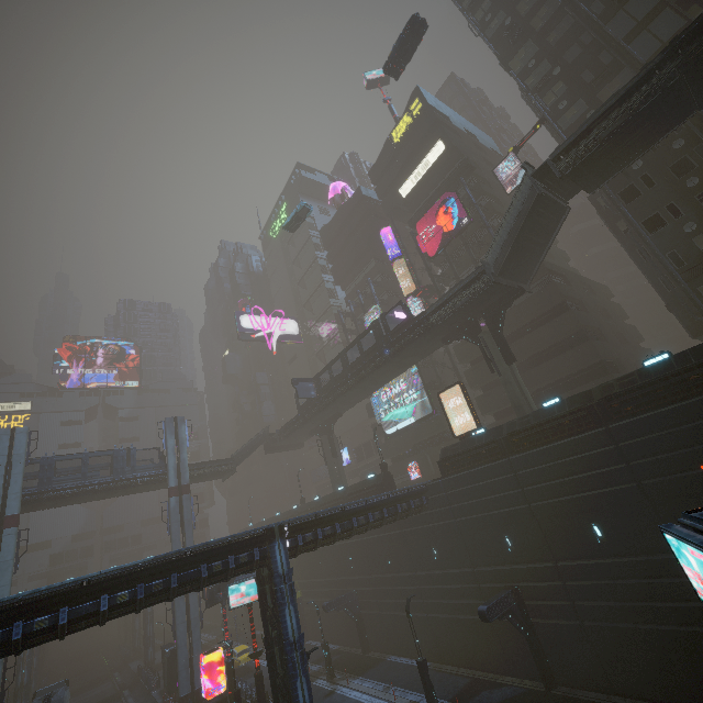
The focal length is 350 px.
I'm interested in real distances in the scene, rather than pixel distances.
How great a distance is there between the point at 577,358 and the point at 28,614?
118 ft

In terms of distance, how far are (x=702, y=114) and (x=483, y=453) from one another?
26144 millimetres

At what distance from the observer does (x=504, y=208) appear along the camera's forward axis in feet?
127

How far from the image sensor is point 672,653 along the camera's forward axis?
16047 mm

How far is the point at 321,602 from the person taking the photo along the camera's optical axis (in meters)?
38.6

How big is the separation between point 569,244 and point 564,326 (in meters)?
52.2

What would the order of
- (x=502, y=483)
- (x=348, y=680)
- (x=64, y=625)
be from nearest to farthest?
(x=64, y=625), (x=502, y=483), (x=348, y=680)

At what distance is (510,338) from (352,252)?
2882cm

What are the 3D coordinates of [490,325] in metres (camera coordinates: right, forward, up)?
(10.93, 27.66, 2.03)

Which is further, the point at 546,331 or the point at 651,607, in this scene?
the point at 546,331

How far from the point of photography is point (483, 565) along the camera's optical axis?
2366 centimetres

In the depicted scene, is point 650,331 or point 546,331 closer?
point 546,331

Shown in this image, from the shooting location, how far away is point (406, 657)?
2866 centimetres

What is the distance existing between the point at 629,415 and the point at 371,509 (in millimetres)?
16016

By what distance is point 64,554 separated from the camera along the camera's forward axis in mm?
78938

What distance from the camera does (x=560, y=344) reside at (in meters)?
31.3

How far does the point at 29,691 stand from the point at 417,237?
245 ft

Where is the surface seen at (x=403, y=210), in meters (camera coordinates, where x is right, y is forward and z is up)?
(7.19, 48.47, 19.46)

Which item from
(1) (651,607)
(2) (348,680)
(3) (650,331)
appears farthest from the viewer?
(3) (650,331)

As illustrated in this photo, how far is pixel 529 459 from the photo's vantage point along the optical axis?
21281mm

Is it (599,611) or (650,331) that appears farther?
(650,331)

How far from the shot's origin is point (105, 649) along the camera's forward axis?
7800 centimetres

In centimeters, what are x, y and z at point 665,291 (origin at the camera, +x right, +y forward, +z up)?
(2460, 2758, 470)
